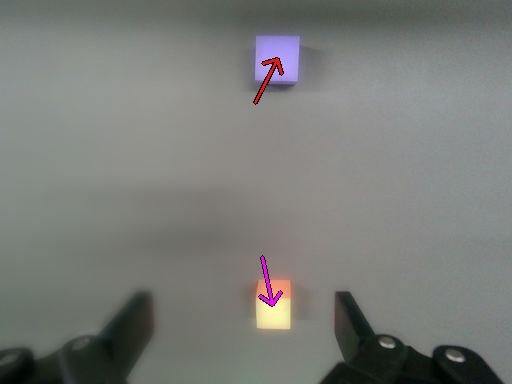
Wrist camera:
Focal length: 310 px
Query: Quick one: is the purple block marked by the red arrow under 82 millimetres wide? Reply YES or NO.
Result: YES
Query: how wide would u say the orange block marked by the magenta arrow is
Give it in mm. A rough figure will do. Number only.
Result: 62
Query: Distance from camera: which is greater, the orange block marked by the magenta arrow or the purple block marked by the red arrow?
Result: orange block
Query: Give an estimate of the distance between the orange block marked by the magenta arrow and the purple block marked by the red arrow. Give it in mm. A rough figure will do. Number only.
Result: 393
